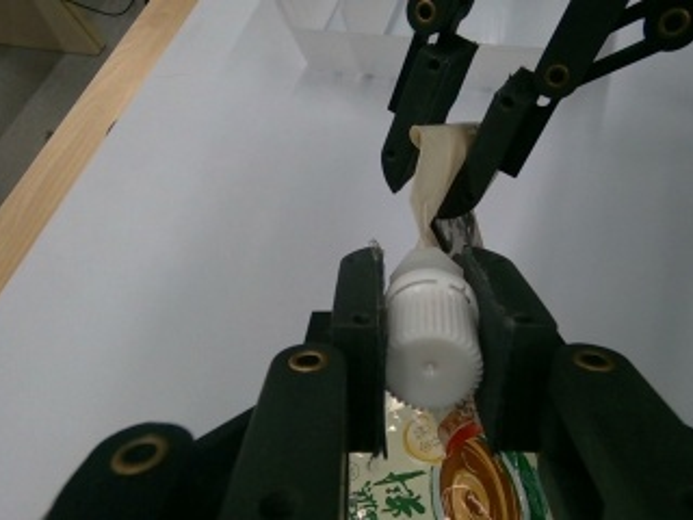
When you look at this picture and think about how far things are from the camera, which would you say is nearer, the spot at <221, 386> or the spot at <468, 89>? Answer: the spot at <221, 386>
So how far away from us is the spot at <574, 100> in this picture? Roughly is fine. Answer: about 330mm
How far off is the spot at <304, 204> from whoever took this picture? Roughly is fine. Answer: about 345mm
What is the distance between the camera and the spot at <676, 170>? Roughly is fine. Answer: about 290mm
How much distance lies between the spot at <574, 100> and the spot at <304, 204>, point to point? Roughly is fine. Answer: about 210mm
What is the depth value of the spot at <652, 254>? Roughly is fine. Answer: about 271mm
I need the actual distance from the spot at <321, 263> to the spot at <468, 89>, not the on-screen one. Roughly is fine. Answer: about 176mm
Is the spot at <321, 263> less than 200mm away from where the picture was taken? Return a boolean. Answer: false
